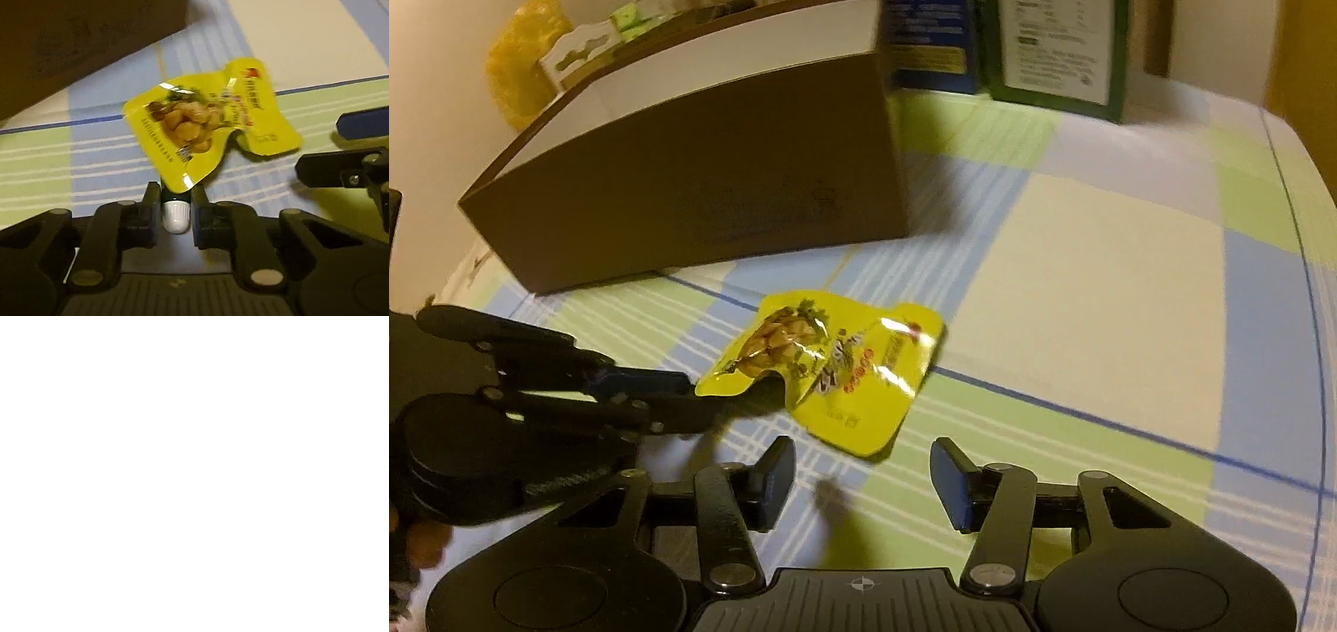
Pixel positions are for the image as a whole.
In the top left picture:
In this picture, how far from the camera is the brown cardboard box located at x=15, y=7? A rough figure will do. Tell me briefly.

Approximately 12 cm.

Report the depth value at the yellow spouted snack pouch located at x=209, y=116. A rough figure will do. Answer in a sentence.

It's roughly 18 cm from the lens.

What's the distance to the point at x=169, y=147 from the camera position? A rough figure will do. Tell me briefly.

About 17 cm from the camera.

